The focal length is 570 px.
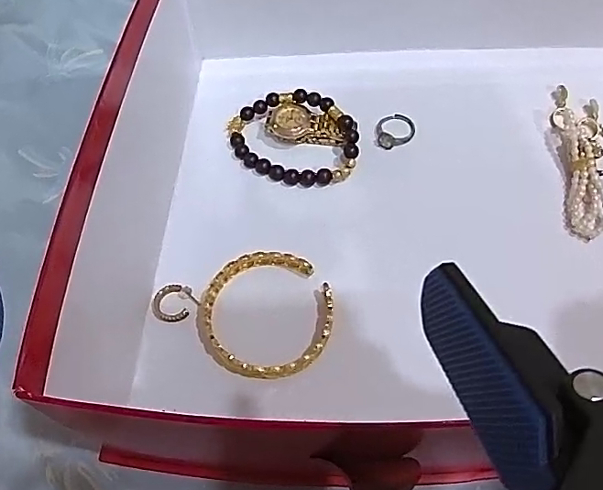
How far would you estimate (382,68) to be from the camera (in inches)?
12.91

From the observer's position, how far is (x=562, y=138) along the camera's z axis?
0.288m

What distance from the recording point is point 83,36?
34.6 cm

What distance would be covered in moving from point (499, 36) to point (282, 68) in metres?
0.137

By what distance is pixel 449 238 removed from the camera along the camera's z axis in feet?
0.872

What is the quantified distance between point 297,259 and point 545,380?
0.610ft

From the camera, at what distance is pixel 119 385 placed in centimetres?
22.1

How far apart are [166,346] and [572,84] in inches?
10.69

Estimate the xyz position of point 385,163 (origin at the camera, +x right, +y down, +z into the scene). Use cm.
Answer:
(4.4, -4.1, 29.2)

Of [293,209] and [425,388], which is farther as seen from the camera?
[293,209]

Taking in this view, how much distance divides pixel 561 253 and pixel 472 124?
9.0 cm

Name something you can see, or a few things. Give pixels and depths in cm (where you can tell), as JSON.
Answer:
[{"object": "silver ring", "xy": [394, 130]}, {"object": "gold watch", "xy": [293, 137], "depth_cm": 29.4}, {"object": "open red box", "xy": [80, 215], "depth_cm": 18.8}, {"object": "pearl bracelet", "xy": [585, 179]}, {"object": "gold bangle", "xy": [266, 316]}, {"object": "small hoop", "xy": [171, 304]}]

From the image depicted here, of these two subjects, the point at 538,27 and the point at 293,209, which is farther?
the point at 538,27

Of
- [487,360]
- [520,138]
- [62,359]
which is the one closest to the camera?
[487,360]

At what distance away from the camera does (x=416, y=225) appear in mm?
270

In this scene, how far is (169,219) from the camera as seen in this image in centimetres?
28.1

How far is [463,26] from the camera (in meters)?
0.308

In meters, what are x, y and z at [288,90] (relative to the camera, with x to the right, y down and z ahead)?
(-0.007, -0.091, 0.324)
